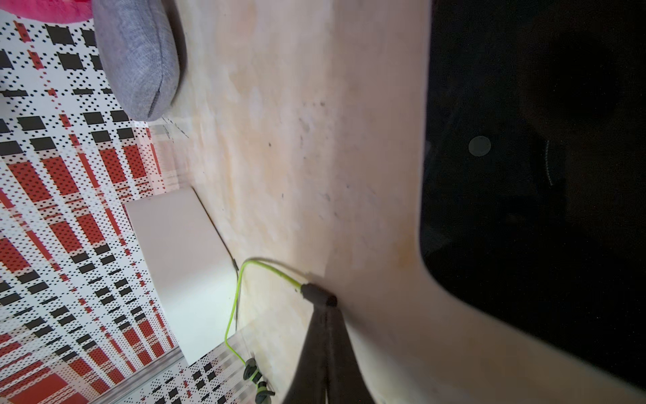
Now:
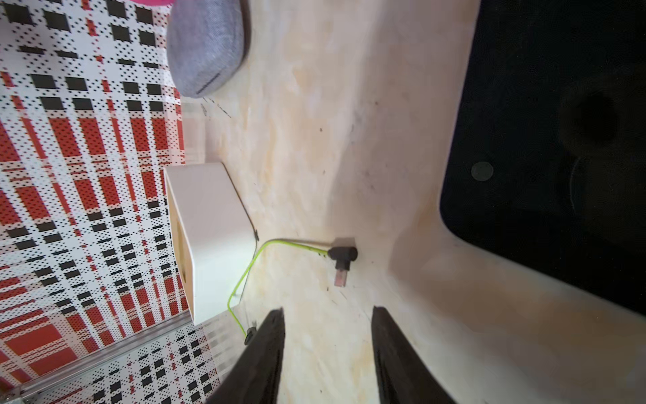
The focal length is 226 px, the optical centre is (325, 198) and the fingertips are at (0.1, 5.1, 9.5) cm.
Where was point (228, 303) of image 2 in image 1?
[226, 333]
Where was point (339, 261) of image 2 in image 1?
[316, 310]
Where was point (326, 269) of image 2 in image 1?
[305, 308]
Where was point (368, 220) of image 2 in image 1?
[339, 256]
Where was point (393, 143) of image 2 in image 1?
[350, 156]
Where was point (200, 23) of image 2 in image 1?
[117, 35]
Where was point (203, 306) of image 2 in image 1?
[191, 346]
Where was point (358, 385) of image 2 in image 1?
out of view
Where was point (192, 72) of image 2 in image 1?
[129, 94]
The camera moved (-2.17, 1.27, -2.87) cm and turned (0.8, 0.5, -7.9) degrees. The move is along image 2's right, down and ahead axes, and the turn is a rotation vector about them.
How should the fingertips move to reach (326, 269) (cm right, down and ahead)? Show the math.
Match in image 1: (305, 308)
Lens distortion: small
With the camera's turn undone = (305, 308) rotated by (-0.8, -0.5, 7.9) degrees = (288, 308)
Parallax in y = 308 - 269 = 39 px
Pixels from centre = 308 - 198 = 110 px
Depth = (focal length * move down - pixels from centre * move ahead) / parallax = (226 * 1.27 - 110 * (-2.87)) / 39 = (287.02 - (-315.7)) / 39 = 602.72 / 39 = 15.5 cm
Right of the camera ≈ 0.1 cm
Down from the camera ≈ 4.5 cm
From the fingertips = (right, down, depth) - fingertips = (0.1, 4.5, 15.5) - (0.1, 5.1, 9.5) = (0.0, -0.6, 6.0) cm
Between the fingers? no
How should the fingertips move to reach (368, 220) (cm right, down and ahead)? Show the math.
Match in image 1: (339, 256)
Lens distortion: small
With the camera's turn undone = (339, 256) rotated by (-0.8, -0.5, 7.9) degrees = (329, 261)
Parallax in y = 261 - 220 = 41 px
Pixels from centre = 261 - 198 = 63 px
Depth = (focal length * move down - pixels from centre * move ahead) / parallax = (226 * 1.27 - 63 * (-2.87)) / 41 = (287.02 - (-180.81)) / 41 = 467.83 / 41 = 11.4 cm
Right of the camera = (x - centre x) * depth / focal length = (368 - 325) * 11.4 / 226 = 2.2 cm
Down from the camera = (y - centre y) * depth / focal length = (220 - 198) * 11.4 / 226 = 1.1 cm
From the fingertips = (right, down, depth) - fingertips = (2.2, 1.1, 11.4) - (0.1, 5.1, 9.5) = (2.1, -4.0, 1.9) cm
Between the fingers? no
